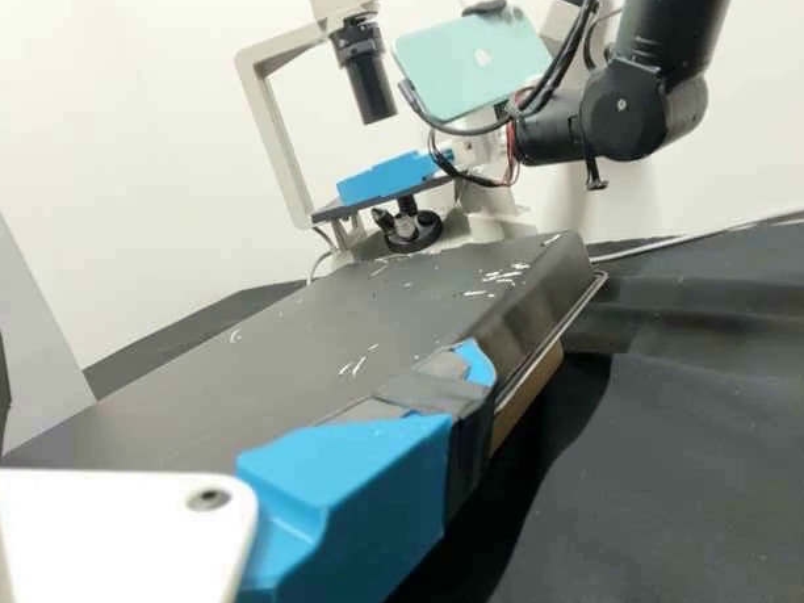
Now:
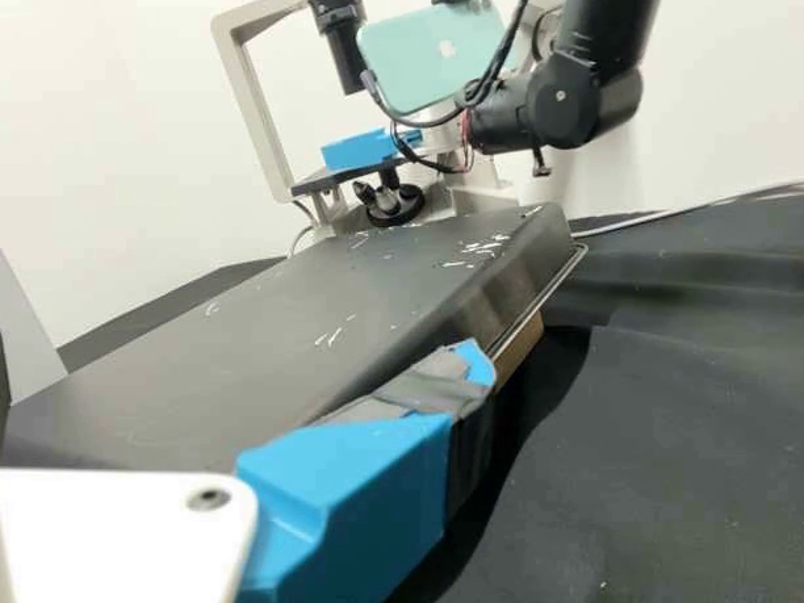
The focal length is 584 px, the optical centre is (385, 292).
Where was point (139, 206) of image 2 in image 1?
[163, 232]
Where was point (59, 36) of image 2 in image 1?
[88, 69]
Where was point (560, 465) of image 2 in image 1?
[583, 496]
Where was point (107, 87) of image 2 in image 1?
[133, 117]
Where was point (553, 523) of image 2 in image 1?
[577, 556]
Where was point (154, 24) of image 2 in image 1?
[179, 57]
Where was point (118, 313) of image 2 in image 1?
[141, 337]
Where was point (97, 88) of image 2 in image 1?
[124, 119]
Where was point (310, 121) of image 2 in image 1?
[330, 149]
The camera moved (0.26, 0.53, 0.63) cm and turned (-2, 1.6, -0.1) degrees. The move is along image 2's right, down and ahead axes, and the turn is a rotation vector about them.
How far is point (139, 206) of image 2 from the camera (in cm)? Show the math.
Same point in image 1: (163, 232)
Lens distortion: small
With the camera's turn undone = (163, 232) rotated by (2, -1.6, 0.1) degrees = (143, 210)
Disparity in x = 143 − 139 = 4 px, too small to triangulate
Depth ≈ 117.9 cm
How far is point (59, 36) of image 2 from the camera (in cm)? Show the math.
Same point in image 1: (88, 69)
Lens distortion: small
With the camera's turn undone = (88, 69) rotated by (2, -1.6, 0.1) degrees = (63, 41)
Disparity in y = 41 − 36 = 5 px, too small to triangulate
Depth ≈ 107.3 cm
